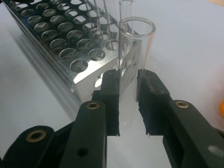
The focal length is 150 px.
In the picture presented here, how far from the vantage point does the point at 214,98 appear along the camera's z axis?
21.0 cm

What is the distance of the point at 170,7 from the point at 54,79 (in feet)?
0.99

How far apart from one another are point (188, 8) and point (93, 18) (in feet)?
0.83

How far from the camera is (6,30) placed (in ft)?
1.05

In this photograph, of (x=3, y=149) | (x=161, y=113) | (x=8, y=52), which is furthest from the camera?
(x=8, y=52)

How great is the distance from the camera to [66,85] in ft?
0.77

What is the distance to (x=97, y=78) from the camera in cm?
16.7

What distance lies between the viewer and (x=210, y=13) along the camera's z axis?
328 millimetres

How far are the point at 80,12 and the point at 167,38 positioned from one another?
0.546ft

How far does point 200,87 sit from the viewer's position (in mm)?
221

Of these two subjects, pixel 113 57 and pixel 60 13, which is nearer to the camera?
pixel 113 57

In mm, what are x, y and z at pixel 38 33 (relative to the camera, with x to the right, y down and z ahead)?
(-93, -64, 195)

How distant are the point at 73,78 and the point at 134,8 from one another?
0.914 ft

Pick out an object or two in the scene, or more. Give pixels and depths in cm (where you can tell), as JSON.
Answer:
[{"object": "rack", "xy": [57, 42], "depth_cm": 18.4}, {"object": "clear glass tube", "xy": [136, 52]}]

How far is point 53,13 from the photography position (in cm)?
21.9

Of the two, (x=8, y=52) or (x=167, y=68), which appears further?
(x=8, y=52)

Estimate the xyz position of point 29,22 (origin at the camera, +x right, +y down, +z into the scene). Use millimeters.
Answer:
(-112, -84, 210)

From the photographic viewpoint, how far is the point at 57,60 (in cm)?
16.6
